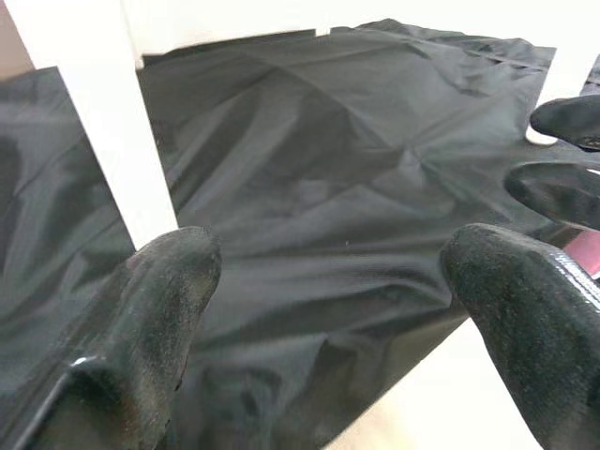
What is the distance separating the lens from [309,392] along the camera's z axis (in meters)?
0.19

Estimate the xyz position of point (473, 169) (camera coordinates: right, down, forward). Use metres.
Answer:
(0.135, -0.043, 0.298)

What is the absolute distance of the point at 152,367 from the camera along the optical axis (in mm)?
63

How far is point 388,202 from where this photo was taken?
257mm

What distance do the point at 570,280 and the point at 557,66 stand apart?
0.32 metres

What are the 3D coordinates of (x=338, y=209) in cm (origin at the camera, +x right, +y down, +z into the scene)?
(2.4, -1.0, 24.7)

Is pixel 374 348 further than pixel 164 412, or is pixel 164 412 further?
pixel 374 348

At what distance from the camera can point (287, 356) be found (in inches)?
7.29

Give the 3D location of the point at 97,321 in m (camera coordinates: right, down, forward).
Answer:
(-0.032, 0.015, 0.061)

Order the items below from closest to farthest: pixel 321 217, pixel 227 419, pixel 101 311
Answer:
pixel 101 311 < pixel 227 419 < pixel 321 217

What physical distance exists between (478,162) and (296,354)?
0.22 m

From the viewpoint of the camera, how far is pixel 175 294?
0.234 ft

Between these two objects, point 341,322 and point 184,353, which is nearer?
point 184,353

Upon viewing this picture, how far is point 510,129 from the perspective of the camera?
0.35m

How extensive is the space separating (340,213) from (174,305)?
18.2 centimetres

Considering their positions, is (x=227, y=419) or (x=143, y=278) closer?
(x=143, y=278)

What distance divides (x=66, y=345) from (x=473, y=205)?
257mm

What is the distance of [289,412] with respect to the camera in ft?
0.59

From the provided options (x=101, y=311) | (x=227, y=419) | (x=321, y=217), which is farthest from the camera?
(x=321, y=217)

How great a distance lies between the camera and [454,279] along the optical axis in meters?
0.10

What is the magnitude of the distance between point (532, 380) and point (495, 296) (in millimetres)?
17

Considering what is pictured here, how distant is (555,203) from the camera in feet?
0.56
